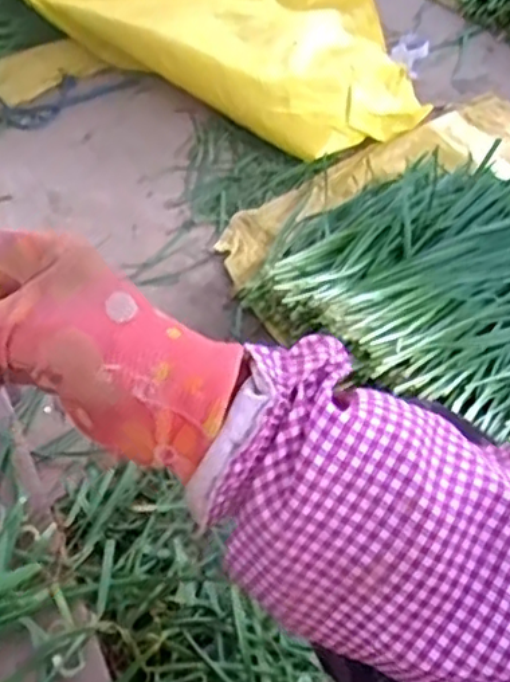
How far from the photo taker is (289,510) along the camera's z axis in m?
0.30

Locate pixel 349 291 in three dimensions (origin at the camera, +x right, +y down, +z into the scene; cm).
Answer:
(9.8, -5.1, 81.4)

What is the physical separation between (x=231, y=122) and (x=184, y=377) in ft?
2.96

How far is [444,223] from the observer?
0.89 m

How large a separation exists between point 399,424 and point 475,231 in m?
0.59

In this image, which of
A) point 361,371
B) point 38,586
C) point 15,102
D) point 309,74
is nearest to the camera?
point 38,586

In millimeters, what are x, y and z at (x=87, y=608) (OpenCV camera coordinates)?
(-105, 169, 508)

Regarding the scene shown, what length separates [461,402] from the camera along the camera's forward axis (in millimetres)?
748

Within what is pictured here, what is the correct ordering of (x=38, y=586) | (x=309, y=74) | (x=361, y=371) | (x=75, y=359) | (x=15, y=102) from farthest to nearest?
(x=15, y=102) > (x=309, y=74) > (x=361, y=371) > (x=38, y=586) > (x=75, y=359)

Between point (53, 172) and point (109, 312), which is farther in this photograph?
point (53, 172)

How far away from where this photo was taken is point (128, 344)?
0.971ft

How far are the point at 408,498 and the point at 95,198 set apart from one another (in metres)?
0.85

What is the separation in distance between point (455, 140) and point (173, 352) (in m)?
0.93

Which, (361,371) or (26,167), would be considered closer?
(361,371)

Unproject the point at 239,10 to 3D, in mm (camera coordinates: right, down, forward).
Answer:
(-22, -487, 1170)

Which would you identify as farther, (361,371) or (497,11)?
(497,11)

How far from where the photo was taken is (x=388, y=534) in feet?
1.01

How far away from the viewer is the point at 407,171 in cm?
102.8

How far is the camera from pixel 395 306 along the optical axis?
79.8 centimetres

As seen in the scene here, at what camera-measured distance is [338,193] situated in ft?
3.52

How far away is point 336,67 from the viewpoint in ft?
3.55

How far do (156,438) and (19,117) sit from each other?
98.9cm

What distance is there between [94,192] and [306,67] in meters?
0.33
